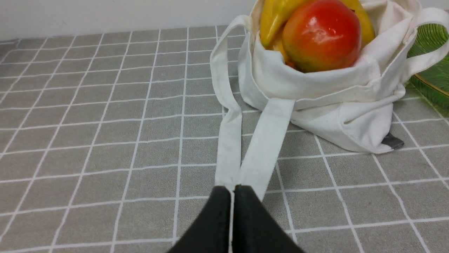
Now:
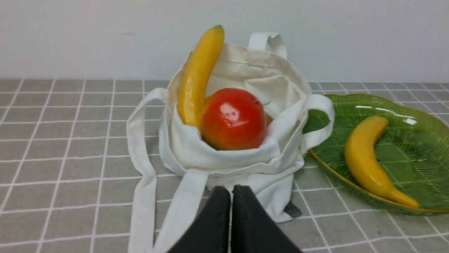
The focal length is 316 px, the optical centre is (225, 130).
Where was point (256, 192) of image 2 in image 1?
[351, 119]
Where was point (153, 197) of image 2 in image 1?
[239, 131]
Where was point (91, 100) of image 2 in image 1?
[167, 47]
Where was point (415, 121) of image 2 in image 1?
out of view
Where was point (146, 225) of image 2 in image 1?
[231, 155]
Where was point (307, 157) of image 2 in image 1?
[407, 88]
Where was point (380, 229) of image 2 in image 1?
out of view
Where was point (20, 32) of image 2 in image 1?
out of view
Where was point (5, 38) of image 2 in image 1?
out of view
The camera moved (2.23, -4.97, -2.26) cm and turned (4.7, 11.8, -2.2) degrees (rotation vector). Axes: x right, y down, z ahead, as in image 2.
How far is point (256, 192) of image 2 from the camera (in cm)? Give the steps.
Match in image 1: (351, 119)
Lens distortion: small
Without the rotation = (351, 119) rotated by (-4.7, -11.8, 2.2) degrees = (280, 148)
Shift in y = 148 - 192 = -44 px
Pixels from centre = 148 - 130 = 18 px
Depth = (focal length * move down - pixels from centre * move ahead) / shift = (316 * (-4.97) - 18 * (-2.26)) / (-44) = (-1570.52 - (-40.68)) / (-44) = -1529.84 / (-44) = 34.8 cm
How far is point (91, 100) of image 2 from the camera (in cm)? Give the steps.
Match in image 1: (167, 47)
Lens distortion: small
Without the rotation = (167, 47) rotated by (-4.7, -11.8, 2.2) degrees = (101, 67)
Shift in y = 67 - 100 = -33 px
Pixels from centre = 67 - 130 = -63 px
Depth = (focal length * move down - pixels from centre * move ahead) / shift = (316 * (-4.97) - (-63) * (-2.26)) / (-33) = (-1570.52 - 142.38) / (-33) = -1712.9 / (-33) = 51.9 cm
